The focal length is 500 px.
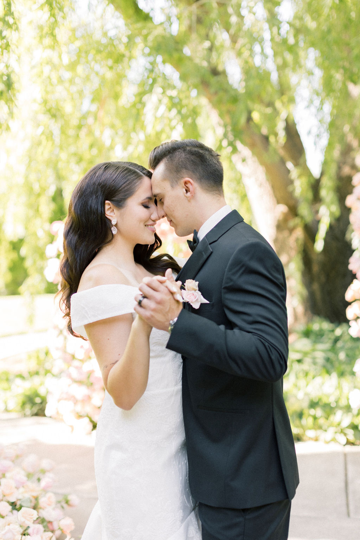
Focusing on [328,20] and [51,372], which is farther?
[51,372]

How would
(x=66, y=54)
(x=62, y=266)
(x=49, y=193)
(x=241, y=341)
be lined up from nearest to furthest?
(x=241, y=341), (x=62, y=266), (x=66, y=54), (x=49, y=193)

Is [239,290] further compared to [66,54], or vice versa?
[66,54]

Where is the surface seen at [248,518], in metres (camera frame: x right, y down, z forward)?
(0.23, 0.82, 1.65)

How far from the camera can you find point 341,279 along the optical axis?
24.3ft

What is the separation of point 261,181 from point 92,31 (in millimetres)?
2747

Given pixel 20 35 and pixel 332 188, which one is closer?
pixel 20 35

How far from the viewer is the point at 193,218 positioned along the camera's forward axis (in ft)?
6.29

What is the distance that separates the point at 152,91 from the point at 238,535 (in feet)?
11.9

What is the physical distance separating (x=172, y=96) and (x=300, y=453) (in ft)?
10.7

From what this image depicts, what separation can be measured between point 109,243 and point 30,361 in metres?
5.76

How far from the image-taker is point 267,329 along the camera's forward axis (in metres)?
1.49

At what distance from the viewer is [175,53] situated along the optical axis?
14.0 ft

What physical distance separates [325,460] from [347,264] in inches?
151

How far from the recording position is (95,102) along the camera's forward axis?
5.14 metres

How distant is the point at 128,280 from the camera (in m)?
2.02

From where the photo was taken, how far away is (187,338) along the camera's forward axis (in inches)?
58.8

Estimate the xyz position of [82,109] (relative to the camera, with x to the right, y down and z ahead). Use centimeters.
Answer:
(-102, -169, 524)

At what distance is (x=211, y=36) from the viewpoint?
4.49 metres

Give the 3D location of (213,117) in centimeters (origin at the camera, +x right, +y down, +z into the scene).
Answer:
(38, -172, 565)

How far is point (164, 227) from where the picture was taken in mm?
4469

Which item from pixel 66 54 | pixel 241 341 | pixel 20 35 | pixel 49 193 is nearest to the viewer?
pixel 241 341

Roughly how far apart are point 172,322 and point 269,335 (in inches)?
11.6
